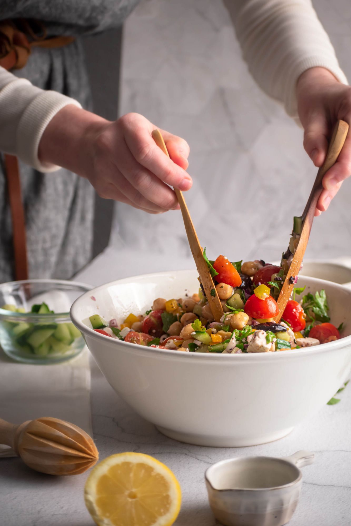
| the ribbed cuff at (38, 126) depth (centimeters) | 84.4 |
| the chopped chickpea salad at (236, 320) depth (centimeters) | 69.6 |
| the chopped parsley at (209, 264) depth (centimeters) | 75.0 |
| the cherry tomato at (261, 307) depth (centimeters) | 71.5 |
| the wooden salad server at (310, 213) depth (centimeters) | 75.5 |
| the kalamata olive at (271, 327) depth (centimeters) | 69.1 |
